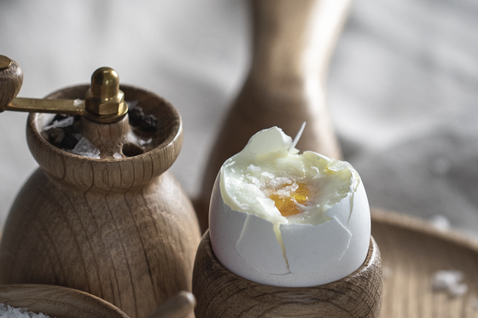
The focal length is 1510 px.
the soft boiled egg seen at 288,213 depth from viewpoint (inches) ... 16.2
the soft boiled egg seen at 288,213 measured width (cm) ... 4.4
